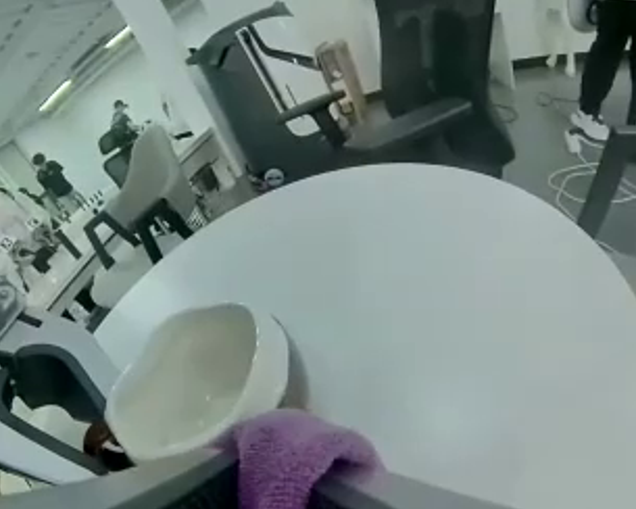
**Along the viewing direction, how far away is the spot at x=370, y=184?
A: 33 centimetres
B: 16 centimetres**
A: 33 centimetres

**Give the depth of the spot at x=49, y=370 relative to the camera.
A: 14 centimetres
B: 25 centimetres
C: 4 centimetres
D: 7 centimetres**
A: 14 centimetres

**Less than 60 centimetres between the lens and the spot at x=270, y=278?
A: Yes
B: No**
A: Yes

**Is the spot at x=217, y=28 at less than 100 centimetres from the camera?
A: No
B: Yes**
A: No

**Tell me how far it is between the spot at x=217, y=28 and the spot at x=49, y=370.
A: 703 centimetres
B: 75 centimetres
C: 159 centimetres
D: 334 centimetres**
D: 334 centimetres

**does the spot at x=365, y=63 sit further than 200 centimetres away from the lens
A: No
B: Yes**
B: Yes

